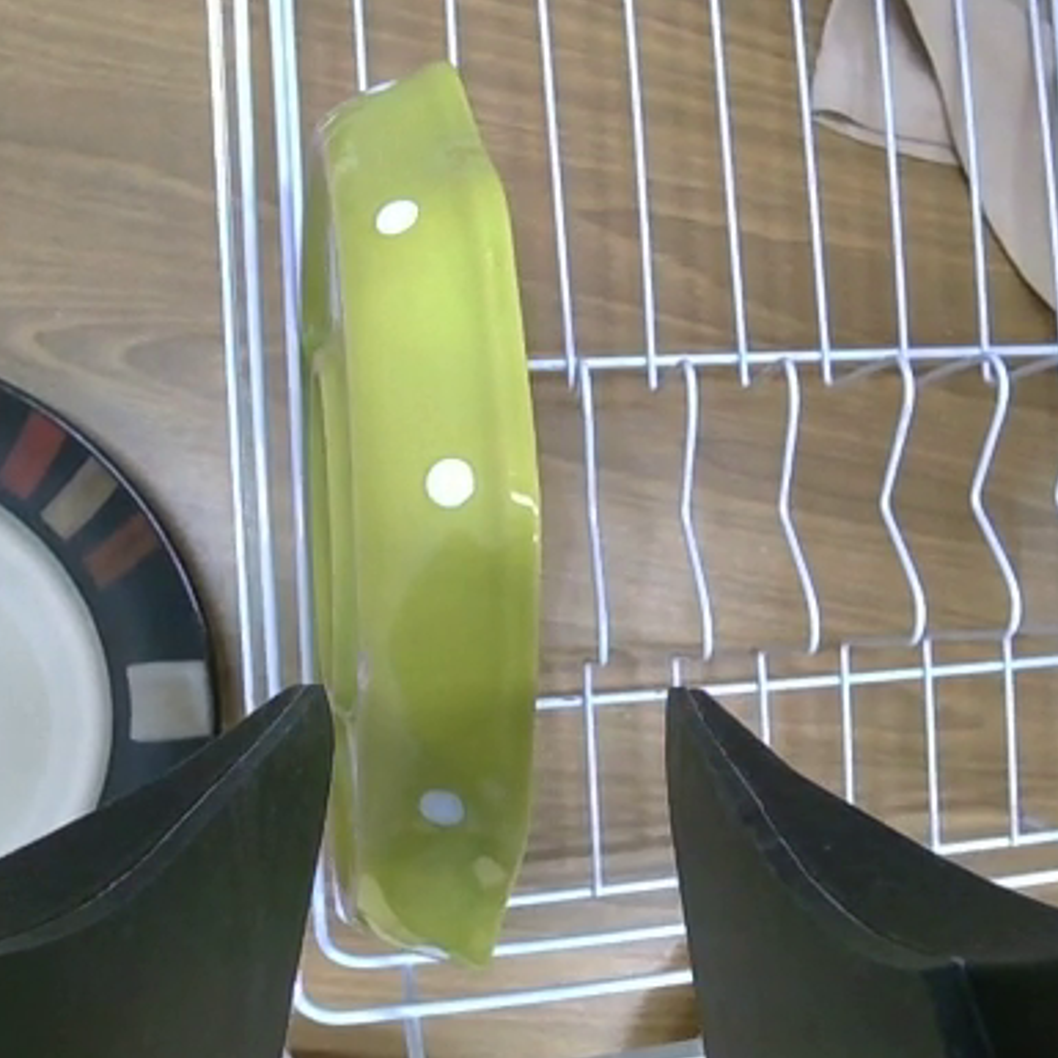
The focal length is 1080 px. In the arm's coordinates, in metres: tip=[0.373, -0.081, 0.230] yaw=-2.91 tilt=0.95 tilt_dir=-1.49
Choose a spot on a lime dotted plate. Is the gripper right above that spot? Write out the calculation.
Lime dotted plate: pixel (424, 702)
Going straight down, the gripper lands at: (480, 706)
Error right in the image ≈ -0.008 m
Error up in the image ≈ 0.001 m
Image right, in the arm's axes = (cos(yaw), sin(yaw)) = (cos(-2.91), sin(-2.91)) = (-0.973, -0.230)
Image up, in the arm's axes = (-sin(yaw), cos(yaw)) = (0.230, -0.973)
Move = error right * image right + error up * image up = -0.008 * (-0.973, -0.230) + 0.001 * (0.230, -0.973) = (0.008, 0.001) m
Target = tip + move = (0.373, -0.081) + (0.008, 0.001) = (0.381, -0.080) m
Length of the move = sqrt(0.008^2 + 0.001^2) = 0.008 m
Lined up (within 0.02 m)? 0.008 < 0.02, so yes
